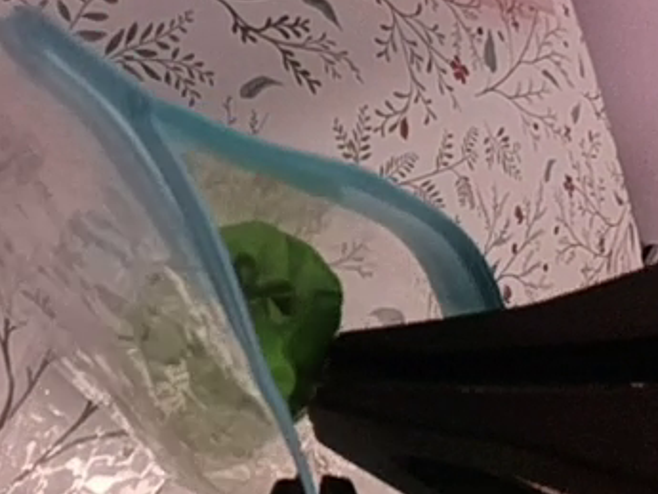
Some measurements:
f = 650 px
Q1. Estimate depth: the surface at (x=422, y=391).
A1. It's about 10 cm away.

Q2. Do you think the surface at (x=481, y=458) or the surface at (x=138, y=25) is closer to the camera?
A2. Should be the surface at (x=481, y=458).

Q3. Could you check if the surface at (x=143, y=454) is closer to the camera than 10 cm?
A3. nope

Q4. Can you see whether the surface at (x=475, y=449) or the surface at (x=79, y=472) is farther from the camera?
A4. That would be the surface at (x=79, y=472).

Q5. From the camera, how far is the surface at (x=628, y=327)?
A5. Looks like 9 cm.

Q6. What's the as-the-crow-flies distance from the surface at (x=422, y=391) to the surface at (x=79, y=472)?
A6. Around 14 cm, point to point.

